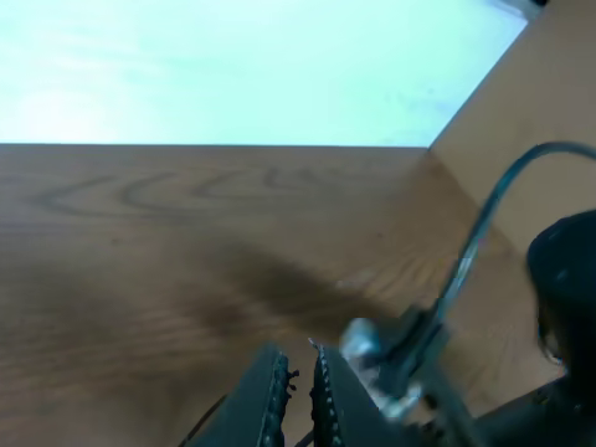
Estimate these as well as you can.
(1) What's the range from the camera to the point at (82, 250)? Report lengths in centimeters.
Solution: 46.2 cm
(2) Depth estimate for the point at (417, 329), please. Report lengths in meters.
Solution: 0.184 m
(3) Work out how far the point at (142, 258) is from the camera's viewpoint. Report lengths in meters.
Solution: 0.488 m
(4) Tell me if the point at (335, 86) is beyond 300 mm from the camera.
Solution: Yep
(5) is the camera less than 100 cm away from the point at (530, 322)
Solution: Yep
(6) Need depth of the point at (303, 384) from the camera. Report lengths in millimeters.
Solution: 472 mm
